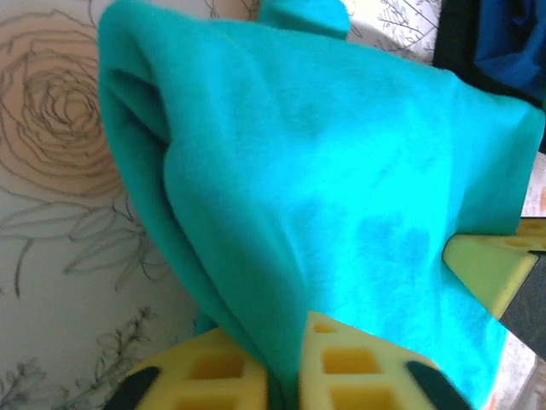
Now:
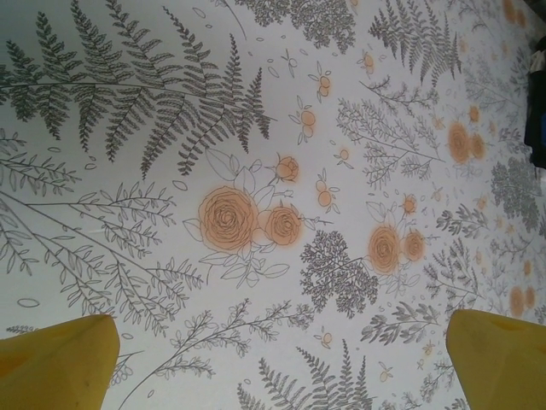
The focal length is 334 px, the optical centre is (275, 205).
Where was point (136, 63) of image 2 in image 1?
out of view
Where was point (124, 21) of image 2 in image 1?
out of view
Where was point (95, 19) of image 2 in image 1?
out of view
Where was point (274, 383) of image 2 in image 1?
out of view
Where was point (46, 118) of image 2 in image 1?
out of view
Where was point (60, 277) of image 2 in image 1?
out of view
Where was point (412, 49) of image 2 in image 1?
out of view
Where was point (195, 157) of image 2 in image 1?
out of view
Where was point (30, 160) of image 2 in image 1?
out of view
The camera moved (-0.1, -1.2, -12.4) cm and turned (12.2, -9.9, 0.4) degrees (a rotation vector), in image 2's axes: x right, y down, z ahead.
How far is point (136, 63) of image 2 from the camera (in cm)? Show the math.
Match in image 1: out of view, so can't triangulate
Depth ≈ 18.3 cm
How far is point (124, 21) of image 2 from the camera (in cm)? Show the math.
Match in image 1: out of view, so can't triangulate
Depth ≈ 18.0 cm
